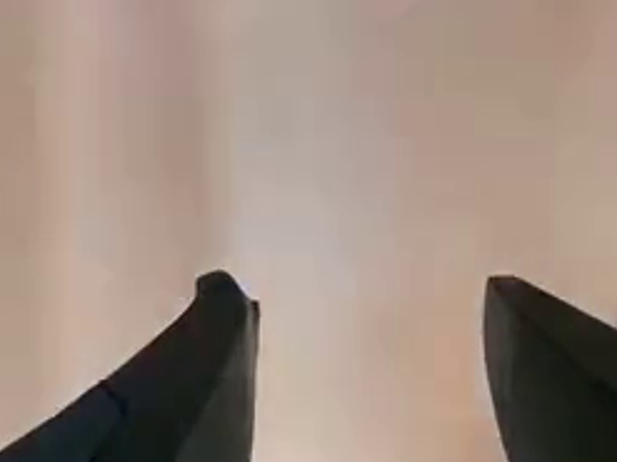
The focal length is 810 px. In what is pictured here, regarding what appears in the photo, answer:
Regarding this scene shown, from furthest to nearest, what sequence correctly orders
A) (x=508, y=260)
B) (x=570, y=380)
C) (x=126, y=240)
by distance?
(x=126, y=240)
(x=508, y=260)
(x=570, y=380)

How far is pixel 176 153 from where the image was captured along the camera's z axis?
20.1 cm

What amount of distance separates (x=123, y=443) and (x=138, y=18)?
6.34 inches

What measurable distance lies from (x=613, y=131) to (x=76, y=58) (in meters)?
0.133

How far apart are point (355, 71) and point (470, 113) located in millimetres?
29

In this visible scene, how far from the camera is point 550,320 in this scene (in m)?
0.092

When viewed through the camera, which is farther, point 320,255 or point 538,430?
point 320,255

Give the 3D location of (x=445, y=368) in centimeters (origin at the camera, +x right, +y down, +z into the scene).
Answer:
(3.1, 3.0, 18.4)

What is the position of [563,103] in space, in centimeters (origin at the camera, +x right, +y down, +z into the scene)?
(5.7, -2.9, 18.1)

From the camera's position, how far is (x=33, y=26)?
213 millimetres

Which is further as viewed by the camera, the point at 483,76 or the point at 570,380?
the point at 483,76

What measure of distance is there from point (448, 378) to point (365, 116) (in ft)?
0.206

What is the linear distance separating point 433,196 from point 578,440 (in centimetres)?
10.9

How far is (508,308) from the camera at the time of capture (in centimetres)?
9.7

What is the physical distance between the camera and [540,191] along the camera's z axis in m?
0.181

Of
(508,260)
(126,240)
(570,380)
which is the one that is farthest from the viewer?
(126,240)

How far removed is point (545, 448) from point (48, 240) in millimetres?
151

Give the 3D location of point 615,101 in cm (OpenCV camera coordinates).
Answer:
(6.8, -2.9, 17.9)

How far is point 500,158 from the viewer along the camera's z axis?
0.184m

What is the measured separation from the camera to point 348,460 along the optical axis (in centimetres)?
18.7

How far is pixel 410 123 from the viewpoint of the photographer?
0.189 metres

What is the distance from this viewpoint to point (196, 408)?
0.071m
